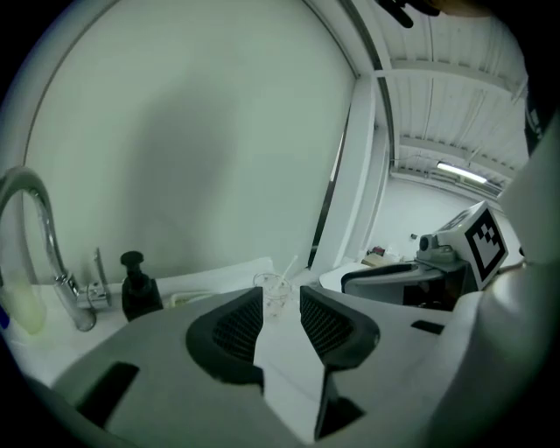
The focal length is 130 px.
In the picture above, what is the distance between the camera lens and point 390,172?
2703mm

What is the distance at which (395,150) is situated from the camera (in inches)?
81.48

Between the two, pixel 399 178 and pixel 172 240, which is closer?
pixel 172 240

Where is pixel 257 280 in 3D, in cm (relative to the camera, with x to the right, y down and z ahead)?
(-5.5, 14.6, 31.4)

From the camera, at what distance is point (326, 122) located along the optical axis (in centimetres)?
68.7

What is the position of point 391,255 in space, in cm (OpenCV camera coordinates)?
(269.9, 81.3, 257.9)

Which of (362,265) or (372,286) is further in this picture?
(362,265)

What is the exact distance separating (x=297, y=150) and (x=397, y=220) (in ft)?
12.166

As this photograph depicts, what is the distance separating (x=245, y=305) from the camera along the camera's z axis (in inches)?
2.84

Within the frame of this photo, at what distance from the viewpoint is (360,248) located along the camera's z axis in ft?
5.911

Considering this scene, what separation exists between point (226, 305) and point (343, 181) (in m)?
1.223

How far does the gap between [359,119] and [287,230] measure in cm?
121.7

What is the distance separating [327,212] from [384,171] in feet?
6.824

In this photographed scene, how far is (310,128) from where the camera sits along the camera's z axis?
1.988ft

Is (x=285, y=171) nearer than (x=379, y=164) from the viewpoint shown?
Yes

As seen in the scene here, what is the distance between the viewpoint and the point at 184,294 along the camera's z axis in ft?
0.755

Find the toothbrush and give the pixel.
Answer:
(288, 268)

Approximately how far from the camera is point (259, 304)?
9.0 cm
